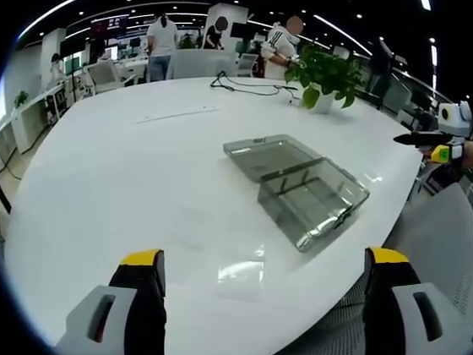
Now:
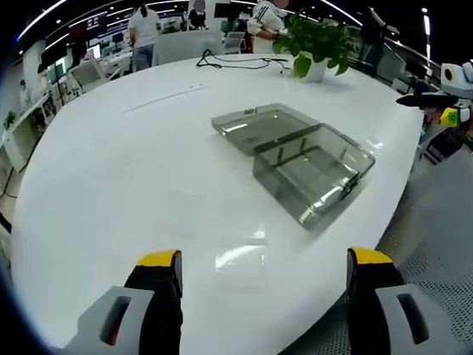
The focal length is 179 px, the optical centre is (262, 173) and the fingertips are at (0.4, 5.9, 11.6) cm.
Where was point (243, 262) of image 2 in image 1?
[243, 276]
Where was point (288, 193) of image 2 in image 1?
[287, 219]
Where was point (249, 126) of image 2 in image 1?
[256, 153]
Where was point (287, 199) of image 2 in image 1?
[286, 224]
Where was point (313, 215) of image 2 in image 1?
[309, 241]
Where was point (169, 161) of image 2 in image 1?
[180, 177]
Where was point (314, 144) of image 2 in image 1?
[315, 175]
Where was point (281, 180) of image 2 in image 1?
[282, 207]
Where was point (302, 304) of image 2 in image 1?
[294, 316]
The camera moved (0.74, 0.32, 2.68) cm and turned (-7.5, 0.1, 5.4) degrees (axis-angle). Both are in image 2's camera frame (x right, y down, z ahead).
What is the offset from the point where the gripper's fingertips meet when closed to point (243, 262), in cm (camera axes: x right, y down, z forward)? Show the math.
In image 1: (243, 276)
Lens distortion: too large to triangulate
Depth ≈ 16.4 cm
Right of the camera ≈ -1.9 cm
Down from the camera ≈ 9.1 cm
Offset = (right, down, depth) - fingertips = (-1.9, 9.1, 16.4) - (0.4, 5.9, 11.6) = (-2.3, 3.2, 4.8) cm
Between the fingers? no
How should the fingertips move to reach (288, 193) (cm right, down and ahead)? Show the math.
In image 1: (287, 219)
Lens distortion: small
With the camera's turn undone = (287, 219) rotated by (7.5, -0.1, -5.4) degrees = (289, 192)
Shift in x = 289 - 288 = 1 px, too small to triangulate
Depth ≈ 19.2 cm
Right of the camera ≈ 2.8 cm
Down from the camera ≈ 2.3 cm
Offset = (right, down, depth) - fingertips = (2.8, 2.3, 19.2) - (0.4, 5.9, 11.6) = (2.4, -3.6, 7.6) cm
Between the fingers? no
